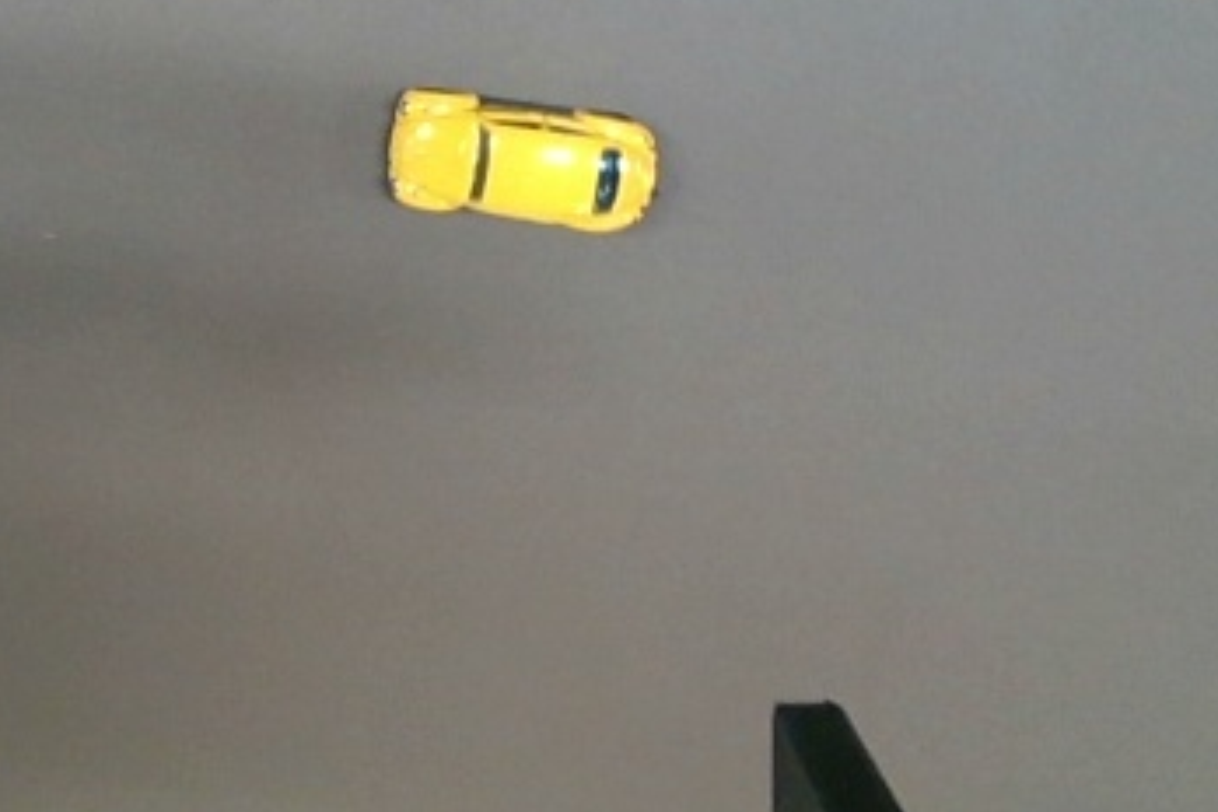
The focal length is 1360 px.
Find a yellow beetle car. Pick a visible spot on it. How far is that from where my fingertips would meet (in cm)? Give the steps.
Where the fingertips would meet: at (377, 726), depth ≈ 16.4 cm
Yellow beetle car: at (516, 159), depth ≈ 51.2 cm
Forward = object depth - fingertip depth = 51.2 - 16.4 = 34.8 cm
Right of the fingertips ≈ 2.9 cm
Down from the fingertips ≈ -8.8 cm
Distance = sqrt(forward^2 + right^2 + down^2) = sqrt(34.8^2 + 2.9^2 + (-8.8)^2) = 36.0 cm
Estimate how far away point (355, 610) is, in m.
0.603
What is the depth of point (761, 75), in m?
0.545
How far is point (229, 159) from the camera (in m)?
0.563
